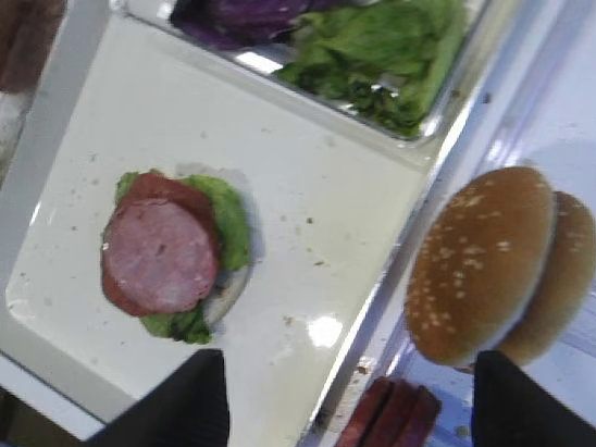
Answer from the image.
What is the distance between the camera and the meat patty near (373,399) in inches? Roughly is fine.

10 inches

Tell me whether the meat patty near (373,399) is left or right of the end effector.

right

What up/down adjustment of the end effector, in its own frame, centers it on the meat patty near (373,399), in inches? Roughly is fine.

down 4 inches

